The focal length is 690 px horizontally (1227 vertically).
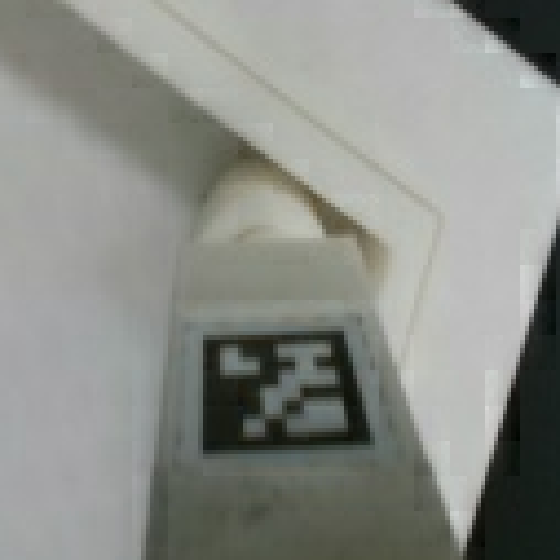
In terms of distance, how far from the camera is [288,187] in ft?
0.444

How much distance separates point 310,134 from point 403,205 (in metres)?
0.019

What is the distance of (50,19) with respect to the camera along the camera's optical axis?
0.146 meters

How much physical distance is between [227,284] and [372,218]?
1.57 inches

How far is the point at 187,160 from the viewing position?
0.152 m

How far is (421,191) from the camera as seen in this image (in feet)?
0.427

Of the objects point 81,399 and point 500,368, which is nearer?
point 500,368

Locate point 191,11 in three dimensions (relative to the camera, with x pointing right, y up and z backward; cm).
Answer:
(-1.6, 2.7, -12.3)

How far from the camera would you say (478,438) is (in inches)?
5.39

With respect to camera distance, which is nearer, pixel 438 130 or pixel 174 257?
pixel 438 130

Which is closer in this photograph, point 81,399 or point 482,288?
point 482,288

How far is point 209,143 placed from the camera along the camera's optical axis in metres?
0.152

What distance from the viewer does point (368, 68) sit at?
0.414 ft

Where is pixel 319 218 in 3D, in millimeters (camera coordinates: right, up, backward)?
(8, 7, -137)

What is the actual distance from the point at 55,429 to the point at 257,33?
2.90 inches

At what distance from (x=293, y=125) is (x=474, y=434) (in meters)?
0.049

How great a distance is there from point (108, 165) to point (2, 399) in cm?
3.9

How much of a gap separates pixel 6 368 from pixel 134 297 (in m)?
0.031

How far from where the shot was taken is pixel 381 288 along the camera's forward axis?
13.2 cm

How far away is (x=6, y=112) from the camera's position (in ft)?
0.487

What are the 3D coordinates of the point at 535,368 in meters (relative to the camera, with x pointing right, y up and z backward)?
(0.060, -0.012, -0.167)
